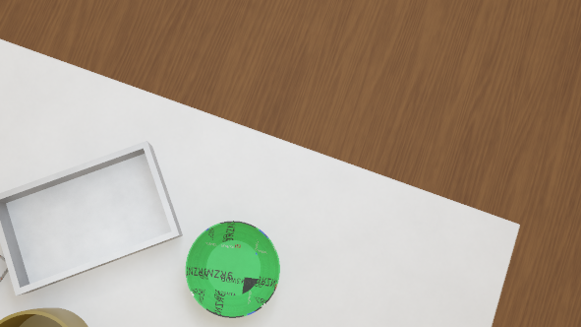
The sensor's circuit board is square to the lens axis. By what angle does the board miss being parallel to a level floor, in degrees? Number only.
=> 8
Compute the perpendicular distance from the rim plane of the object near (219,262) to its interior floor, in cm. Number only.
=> 4.0
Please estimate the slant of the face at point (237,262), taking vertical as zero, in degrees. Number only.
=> 90
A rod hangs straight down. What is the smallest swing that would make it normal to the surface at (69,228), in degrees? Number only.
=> 0
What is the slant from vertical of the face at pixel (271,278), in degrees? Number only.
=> 31
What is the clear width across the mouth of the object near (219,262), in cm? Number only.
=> 12.9
